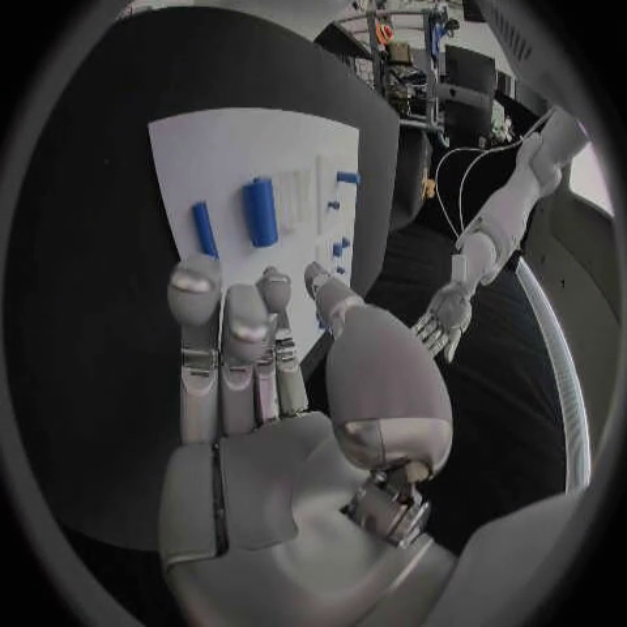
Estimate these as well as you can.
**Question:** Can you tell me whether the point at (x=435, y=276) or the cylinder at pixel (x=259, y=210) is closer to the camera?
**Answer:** The cylinder at pixel (x=259, y=210)

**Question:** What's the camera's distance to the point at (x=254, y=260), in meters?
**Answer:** 0.215 m

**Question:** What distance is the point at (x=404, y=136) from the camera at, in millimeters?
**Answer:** 1098 mm

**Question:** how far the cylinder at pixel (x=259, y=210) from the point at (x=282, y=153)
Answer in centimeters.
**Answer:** 8.4 cm

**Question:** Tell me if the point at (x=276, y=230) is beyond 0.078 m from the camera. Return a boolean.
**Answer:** True

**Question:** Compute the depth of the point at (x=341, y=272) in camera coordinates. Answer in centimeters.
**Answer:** 40.3 cm

